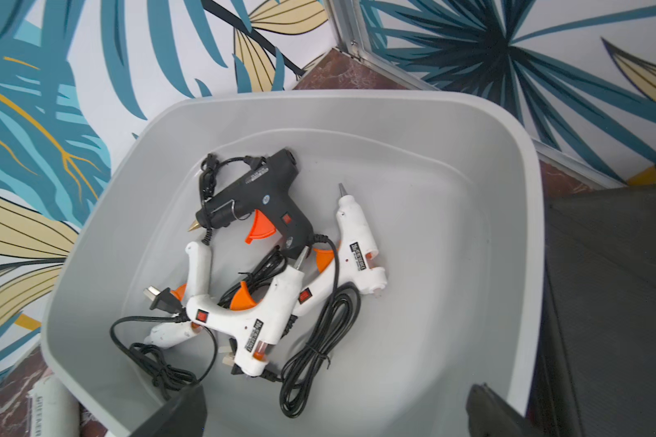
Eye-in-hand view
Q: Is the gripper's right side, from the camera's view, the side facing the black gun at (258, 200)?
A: No.
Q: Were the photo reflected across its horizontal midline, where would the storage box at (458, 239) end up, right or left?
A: Right.
